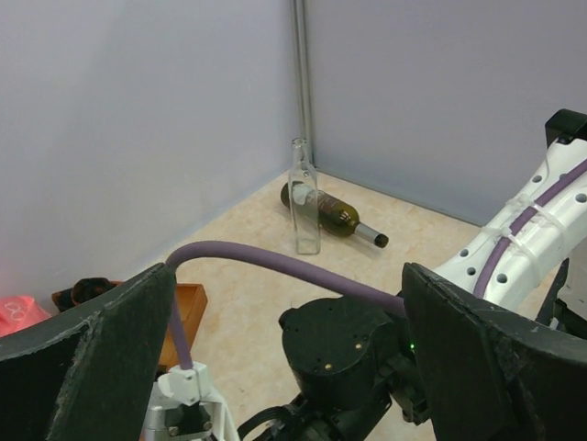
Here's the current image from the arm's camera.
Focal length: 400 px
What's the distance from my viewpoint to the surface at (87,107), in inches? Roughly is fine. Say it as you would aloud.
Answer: Twenty-seven inches.
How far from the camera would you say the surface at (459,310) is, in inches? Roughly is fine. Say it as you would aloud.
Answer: Four inches.
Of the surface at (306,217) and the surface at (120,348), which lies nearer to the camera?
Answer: The surface at (120,348).
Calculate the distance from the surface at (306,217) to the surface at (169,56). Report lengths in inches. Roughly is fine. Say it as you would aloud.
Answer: Seventeen inches.
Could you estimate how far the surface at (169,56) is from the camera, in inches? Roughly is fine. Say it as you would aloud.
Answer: Thirty-one inches.
